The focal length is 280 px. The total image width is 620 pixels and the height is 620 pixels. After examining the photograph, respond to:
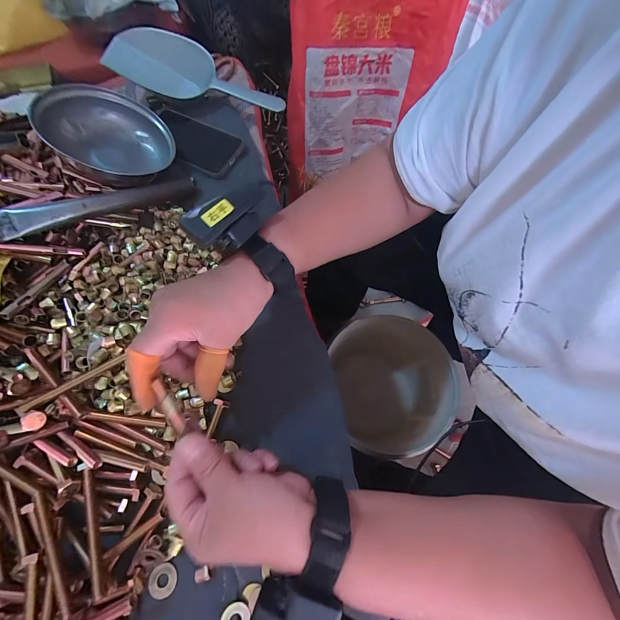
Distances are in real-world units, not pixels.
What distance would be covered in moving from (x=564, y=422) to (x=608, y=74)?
8.46 inches

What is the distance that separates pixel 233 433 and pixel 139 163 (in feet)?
1.36

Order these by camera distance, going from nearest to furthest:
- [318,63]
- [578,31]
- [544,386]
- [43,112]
[578,31]
[544,386]
[43,112]
[318,63]

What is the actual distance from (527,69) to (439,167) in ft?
0.26

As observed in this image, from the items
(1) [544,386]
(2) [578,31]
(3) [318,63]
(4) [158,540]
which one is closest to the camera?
(2) [578,31]

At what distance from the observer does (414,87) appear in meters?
0.57

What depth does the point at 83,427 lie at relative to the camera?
0.919ft

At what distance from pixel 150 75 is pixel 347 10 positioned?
366 mm

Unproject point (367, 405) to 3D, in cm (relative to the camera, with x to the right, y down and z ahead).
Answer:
(16.8, 27.9, 81.4)

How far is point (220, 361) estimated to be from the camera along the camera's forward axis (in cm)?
22.5

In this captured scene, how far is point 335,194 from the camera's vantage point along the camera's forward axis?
0.28 metres

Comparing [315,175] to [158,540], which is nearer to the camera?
[158,540]

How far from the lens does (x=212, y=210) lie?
21.7cm

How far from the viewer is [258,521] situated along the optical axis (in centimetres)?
18.0

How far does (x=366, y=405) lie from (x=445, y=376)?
1.013 ft

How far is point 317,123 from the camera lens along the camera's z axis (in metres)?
0.62

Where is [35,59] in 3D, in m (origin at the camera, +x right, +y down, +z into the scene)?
(-0.541, -0.494, 0.549)

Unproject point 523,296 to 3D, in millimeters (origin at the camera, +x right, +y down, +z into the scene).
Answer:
(168, -11, 219)

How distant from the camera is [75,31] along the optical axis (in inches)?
20.70

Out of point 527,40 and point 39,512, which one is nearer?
point 527,40

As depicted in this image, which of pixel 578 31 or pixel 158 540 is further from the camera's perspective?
pixel 158 540

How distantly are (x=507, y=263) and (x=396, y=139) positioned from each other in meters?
0.16

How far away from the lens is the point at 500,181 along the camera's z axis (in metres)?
0.21
